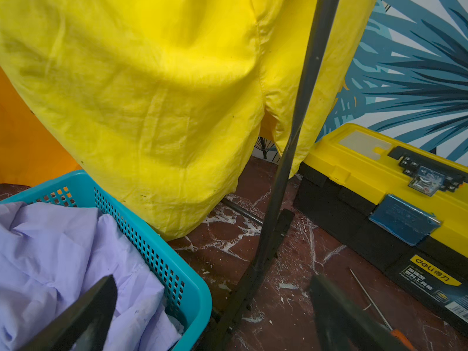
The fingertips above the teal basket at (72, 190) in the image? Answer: no
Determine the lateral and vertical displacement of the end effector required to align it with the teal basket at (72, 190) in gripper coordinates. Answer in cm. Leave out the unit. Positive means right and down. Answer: -27.0, 11.1
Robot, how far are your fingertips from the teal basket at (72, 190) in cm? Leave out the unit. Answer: 39.1
